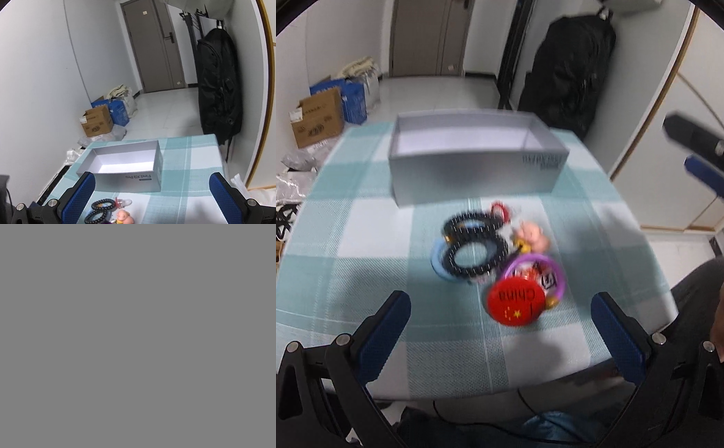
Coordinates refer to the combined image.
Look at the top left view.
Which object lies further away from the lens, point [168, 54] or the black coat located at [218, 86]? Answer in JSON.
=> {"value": "point [168, 54]"}
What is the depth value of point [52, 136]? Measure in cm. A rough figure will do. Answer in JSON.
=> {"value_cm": 98}
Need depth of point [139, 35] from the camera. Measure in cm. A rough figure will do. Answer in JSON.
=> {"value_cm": 228}
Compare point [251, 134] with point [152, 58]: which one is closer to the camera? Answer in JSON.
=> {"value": "point [251, 134]"}
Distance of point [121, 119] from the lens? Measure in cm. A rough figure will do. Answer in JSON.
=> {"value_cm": 151}
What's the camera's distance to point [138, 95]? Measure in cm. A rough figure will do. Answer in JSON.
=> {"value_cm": 271}
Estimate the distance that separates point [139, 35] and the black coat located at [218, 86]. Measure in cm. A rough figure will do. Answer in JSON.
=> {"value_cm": 235}
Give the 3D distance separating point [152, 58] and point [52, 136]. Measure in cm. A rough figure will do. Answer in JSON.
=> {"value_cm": 209}
